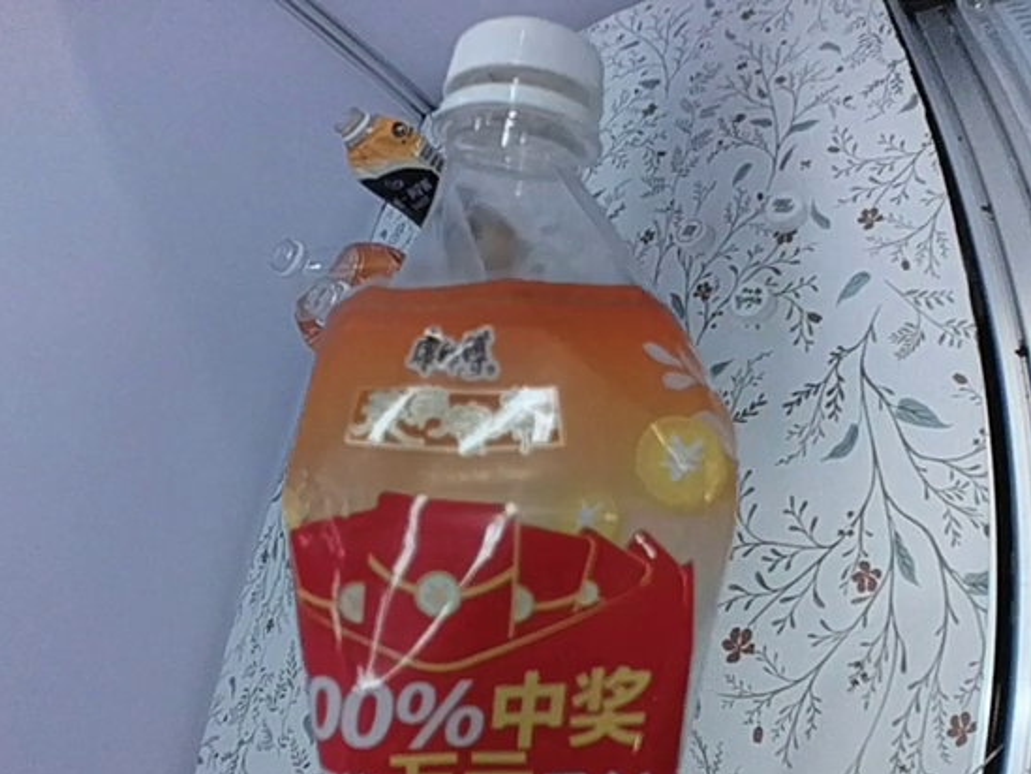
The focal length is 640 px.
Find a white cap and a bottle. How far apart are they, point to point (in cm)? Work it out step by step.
White cap: at (523, 61), depth ~ 9.5 cm
Bottle: at (511, 496), depth ~ 6.3 cm
Gap across the image ~ 7.0 cm
Depth gap = 9.5 - 6.3 = 3.2 cm
Distance = sqrt(gap across the image**2 + depth gap**2) = sqrt(7.0**2 + 3.2**2) = 7.7 cm
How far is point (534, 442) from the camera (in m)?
0.07
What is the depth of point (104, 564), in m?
0.60
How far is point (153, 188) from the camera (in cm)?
66.2
